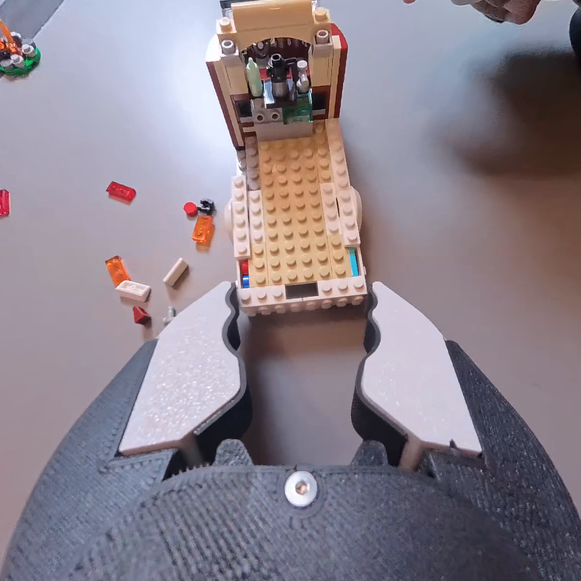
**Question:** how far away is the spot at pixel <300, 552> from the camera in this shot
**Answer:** approx. 4.0 cm

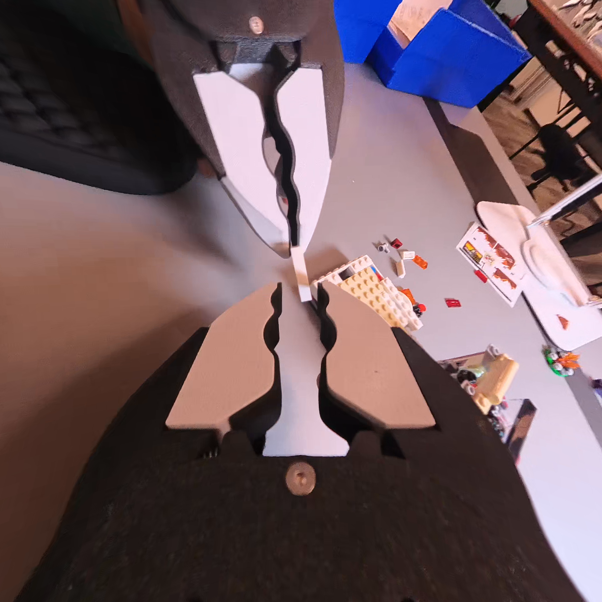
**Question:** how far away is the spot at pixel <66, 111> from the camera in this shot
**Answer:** approx. 16.0 cm

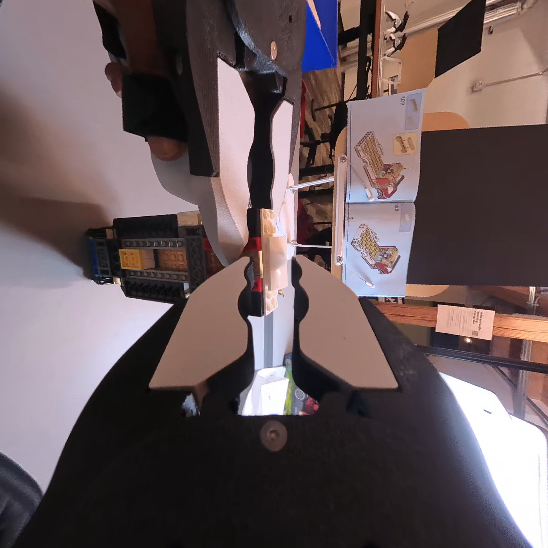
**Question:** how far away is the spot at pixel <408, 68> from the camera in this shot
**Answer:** approx. 159.7 cm

